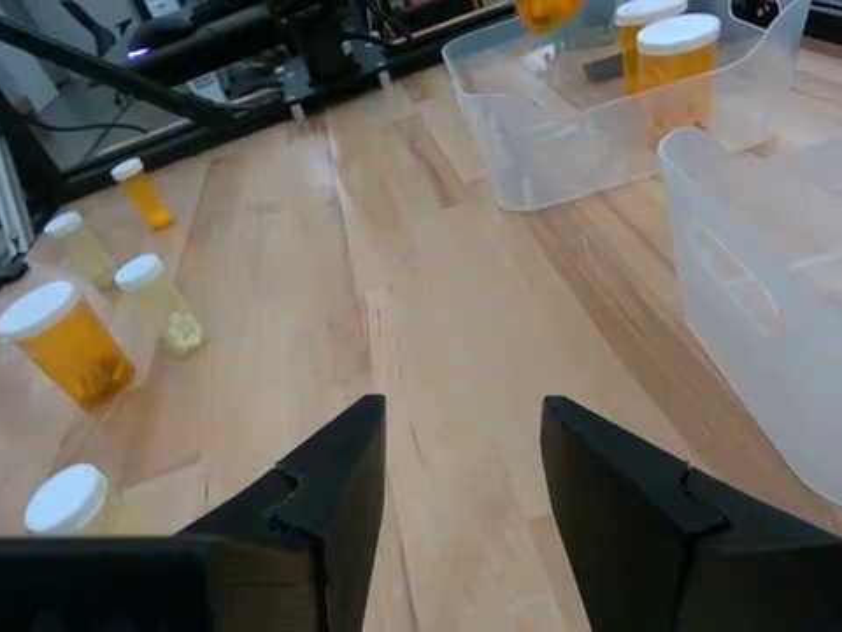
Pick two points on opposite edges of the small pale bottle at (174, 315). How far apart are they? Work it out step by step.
Physical size ≈ 6.5 cm
Endpoints: (131, 261), (199, 346)
Apparent size = √((199 - 131)² + (346 - 261)²) = 109 px
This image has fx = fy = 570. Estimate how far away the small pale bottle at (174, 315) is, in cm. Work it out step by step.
Depth = focal length × physical size / apparent size = 570 × 6.5 / 109 = 34.0 cm
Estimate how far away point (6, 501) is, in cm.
30.2
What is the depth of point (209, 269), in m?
0.436
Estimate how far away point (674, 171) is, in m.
0.205
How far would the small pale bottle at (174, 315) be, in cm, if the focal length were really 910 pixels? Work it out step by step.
Depth = focal length × physical size / apparent size = 910 × 6.5 / 109 = 54.3 cm
